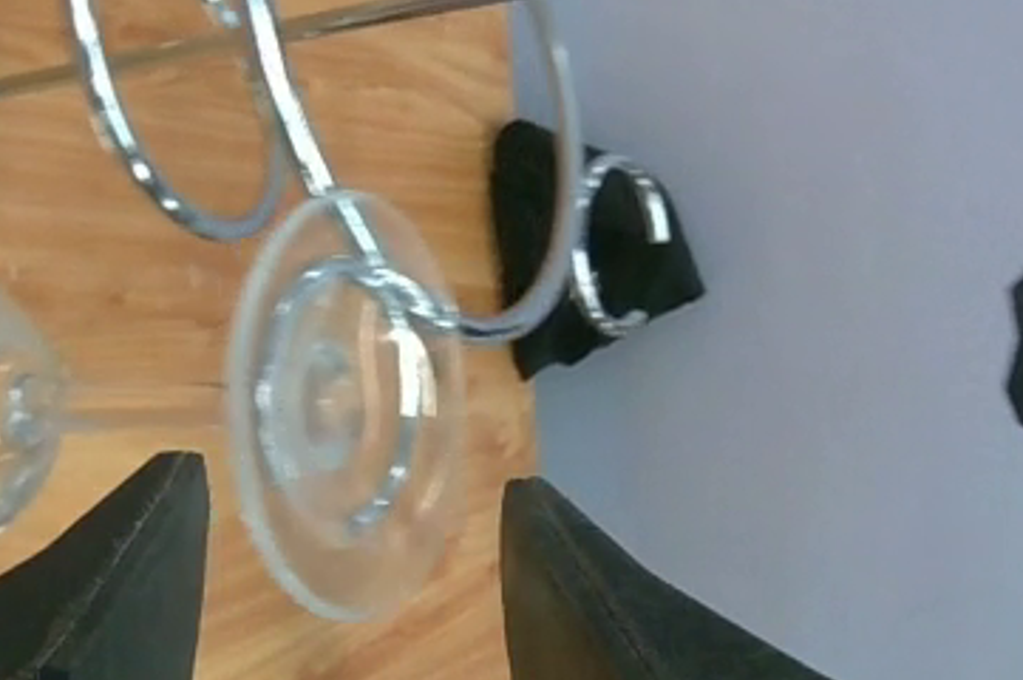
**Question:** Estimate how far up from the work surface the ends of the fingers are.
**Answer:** 0.263 m.

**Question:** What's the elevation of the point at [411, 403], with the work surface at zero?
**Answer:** 0.239 m.

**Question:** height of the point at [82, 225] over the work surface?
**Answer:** 0.000 m.

